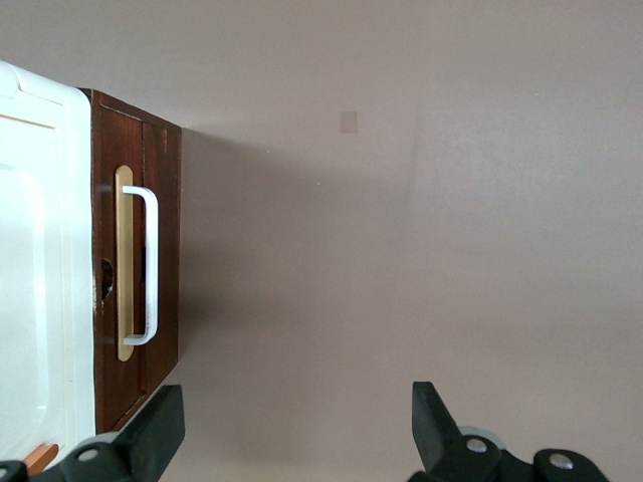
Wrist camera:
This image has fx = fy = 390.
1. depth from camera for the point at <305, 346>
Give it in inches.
22.9 inches
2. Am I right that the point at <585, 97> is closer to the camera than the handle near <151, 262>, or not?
Nope
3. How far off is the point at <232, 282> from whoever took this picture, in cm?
56.7 centimeters
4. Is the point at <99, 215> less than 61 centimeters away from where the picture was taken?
Yep
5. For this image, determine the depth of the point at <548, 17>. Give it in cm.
50.9 centimeters
